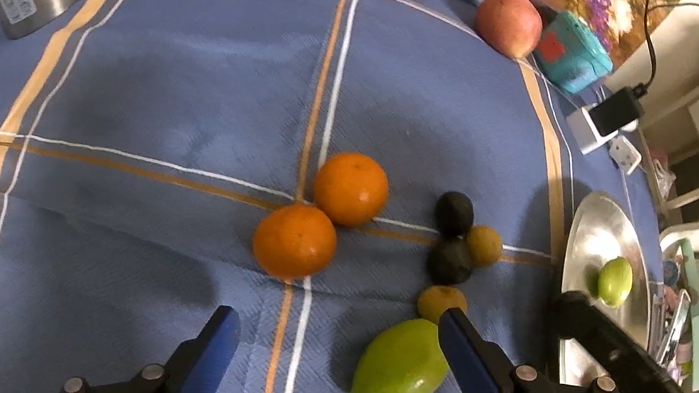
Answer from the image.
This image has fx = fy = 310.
<question>Scanning the image right to left, which of the orange located at (296, 238) or the green fruit located at (402, 366) would the arm reach last?</question>
<answer>the orange</answer>
<question>To guard the orange located at (296, 238) against a sideways collision with the green fruit located at (402, 366), on which side of the orange located at (296, 238) should a bumper go, right or left?</question>
<answer>right</answer>
